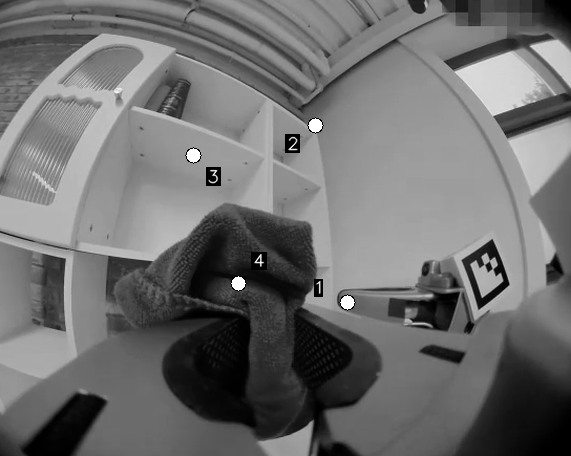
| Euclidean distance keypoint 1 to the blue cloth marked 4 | 5.8 in |
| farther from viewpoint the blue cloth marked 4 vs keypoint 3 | keypoint 3 |
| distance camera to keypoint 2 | 46.7 in |
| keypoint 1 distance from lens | 6.8 in |
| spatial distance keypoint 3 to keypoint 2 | 44.9 in |
